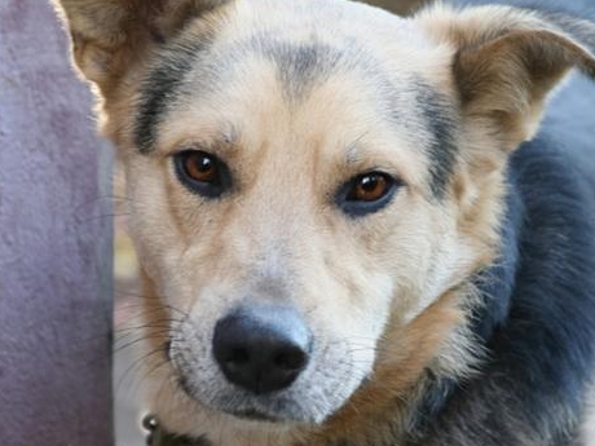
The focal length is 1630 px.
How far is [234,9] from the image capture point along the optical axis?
2986 millimetres

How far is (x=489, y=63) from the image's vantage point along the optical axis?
114 inches

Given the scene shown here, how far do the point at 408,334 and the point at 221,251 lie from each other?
42cm

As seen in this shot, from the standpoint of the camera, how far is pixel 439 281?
2849mm

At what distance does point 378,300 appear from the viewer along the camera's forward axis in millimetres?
2697

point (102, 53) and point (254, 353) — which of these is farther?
point (102, 53)

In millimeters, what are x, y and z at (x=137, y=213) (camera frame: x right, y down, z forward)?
(-280, -16, 2869)

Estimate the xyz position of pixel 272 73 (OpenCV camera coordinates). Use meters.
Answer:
(-0.04, -0.26, 2.77)

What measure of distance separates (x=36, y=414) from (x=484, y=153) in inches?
39.2

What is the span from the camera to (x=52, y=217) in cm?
316

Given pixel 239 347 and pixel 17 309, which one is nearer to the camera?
pixel 239 347

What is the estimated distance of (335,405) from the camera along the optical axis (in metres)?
2.61

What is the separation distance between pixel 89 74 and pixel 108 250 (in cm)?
44

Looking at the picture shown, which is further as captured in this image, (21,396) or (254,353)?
(21,396)

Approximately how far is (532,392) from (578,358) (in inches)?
4.6

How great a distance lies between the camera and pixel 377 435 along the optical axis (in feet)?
9.44

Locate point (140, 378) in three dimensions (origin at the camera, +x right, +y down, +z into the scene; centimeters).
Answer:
(-30, 30, 310)

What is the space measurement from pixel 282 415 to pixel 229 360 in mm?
141

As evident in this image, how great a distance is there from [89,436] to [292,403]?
82 cm

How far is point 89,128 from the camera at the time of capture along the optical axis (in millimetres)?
3242

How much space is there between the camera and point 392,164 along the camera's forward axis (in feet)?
8.98
